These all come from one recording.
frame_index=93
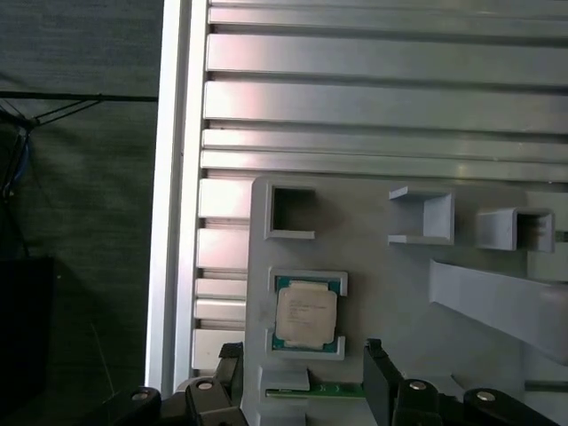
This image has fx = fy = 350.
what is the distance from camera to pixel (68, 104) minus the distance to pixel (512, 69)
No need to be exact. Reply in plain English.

The depth gap between pixel (512, 69) and the farther pixel (68, 104) is 787 mm.

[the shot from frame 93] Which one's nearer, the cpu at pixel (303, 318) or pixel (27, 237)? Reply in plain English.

Of the cpu at pixel (303, 318) and pixel (27, 237), the shallower in depth is the cpu at pixel (303, 318).

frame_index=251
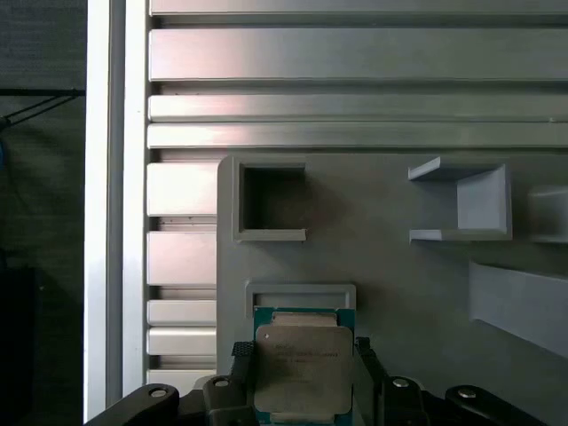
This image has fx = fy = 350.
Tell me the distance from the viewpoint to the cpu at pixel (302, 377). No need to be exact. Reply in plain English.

The estimated depth of the cpu at pixel (302, 377) from the camera is 151 mm.

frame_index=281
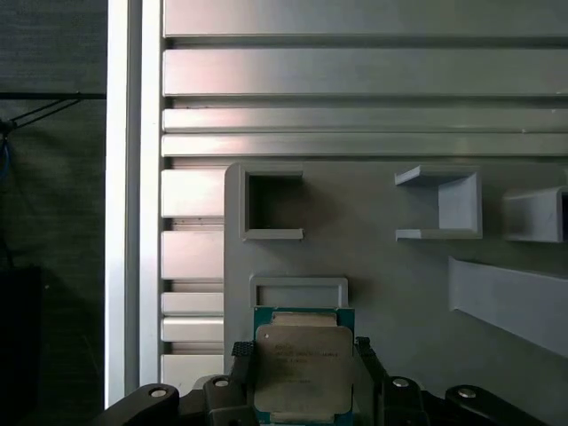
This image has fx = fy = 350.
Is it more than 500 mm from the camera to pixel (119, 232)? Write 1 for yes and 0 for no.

0

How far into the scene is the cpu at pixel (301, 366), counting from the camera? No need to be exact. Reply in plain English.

Measured from the camera, the cpu at pixel (301, 366) is 150 mm away.

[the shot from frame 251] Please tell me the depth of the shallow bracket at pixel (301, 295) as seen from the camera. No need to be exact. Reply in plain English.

In camera coordinates, the shallow bracket at pixel (301, 295) has a depth of 186 mm.

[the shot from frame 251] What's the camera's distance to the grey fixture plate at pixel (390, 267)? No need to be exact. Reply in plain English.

Relative to the camera, the grey fixture plate at pixel (390, 267) sits at a depth of 196 mm.

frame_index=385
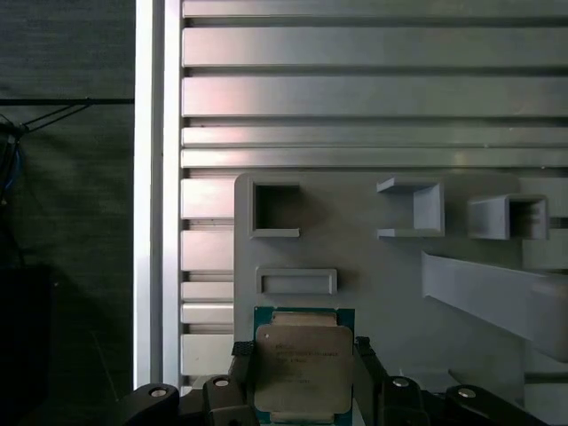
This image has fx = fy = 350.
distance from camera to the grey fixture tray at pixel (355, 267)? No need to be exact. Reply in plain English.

Measured from the camera, the grey fixture tray at pixel (355, 267) is 263 mm away.

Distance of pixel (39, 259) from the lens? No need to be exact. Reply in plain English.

The camera is separated from pixel (39, 259) by 1123 mm.

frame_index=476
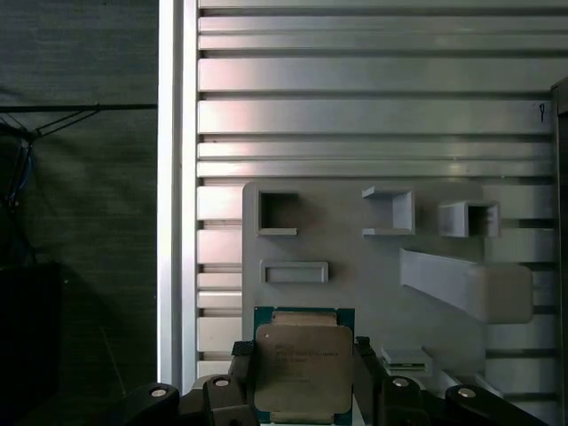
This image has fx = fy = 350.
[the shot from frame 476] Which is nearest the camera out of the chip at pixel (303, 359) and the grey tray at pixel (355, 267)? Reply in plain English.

Between the chip at pixel (303, 359) and the grey tray at pixel (355, 267), the one more in the foreground is the chip.

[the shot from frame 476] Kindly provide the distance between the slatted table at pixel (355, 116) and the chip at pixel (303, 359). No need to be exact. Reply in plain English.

Measured point to point, the slatted table at pixel (355, 116) and the chip at pixel (303, 359) are 240 mm apart.

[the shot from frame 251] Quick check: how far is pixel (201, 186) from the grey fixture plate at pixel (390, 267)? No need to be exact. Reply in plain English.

Straight-line distance, pixel (201, 186) to the grey fixture plate at pixel (390, 267): 117 mm.

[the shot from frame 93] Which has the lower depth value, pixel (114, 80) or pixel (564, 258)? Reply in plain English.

Of pixel (114, 80) and pixel (564, 258), the shallower in depth is pixel (564, 258).

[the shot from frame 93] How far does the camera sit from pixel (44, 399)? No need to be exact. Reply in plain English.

The distance from the camera to pixel (44, 399) is 1111 mm.

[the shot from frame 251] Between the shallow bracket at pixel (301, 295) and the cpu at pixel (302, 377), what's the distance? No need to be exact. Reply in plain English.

The straight-line distance between the shallow bracket at pixel (301, 295) and the cpu at pixel (302, 377) is 45 mm.

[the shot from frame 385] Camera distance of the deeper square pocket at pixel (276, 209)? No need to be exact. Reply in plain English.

Along the camera's viewing axis, the deeper square pocket at pixel (276, 209) is 265 mm out.

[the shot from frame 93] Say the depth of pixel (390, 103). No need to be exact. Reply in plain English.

The scene depth at pixel (390, 103) is 284 mm.

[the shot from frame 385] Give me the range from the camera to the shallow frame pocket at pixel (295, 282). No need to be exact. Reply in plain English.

Looking through the camera, the shallow frame pocket at pixel (295, 282) is about 254 mm away.

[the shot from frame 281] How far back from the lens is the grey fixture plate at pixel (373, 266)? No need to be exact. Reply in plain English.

The distance between the camera and the grey fixture plate at pixel (373, 266) comes out to 220 mm.

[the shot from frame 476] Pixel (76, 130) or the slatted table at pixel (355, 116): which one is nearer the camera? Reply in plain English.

Between pixel (76, 130) and the slatted table at pixel (355, 116), the one more in the foreground is the slatted table at pixel (355, 116).

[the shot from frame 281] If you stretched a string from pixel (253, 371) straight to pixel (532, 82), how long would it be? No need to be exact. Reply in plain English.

In the real scene, pixel (253, 371) and pixel (532, 82) are separated by 249 mm, point to point.

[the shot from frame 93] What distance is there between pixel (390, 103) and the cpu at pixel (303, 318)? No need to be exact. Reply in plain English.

Between pixel (390, 103) and the cpu at pixel (303, 318), the distance is 183 mm.

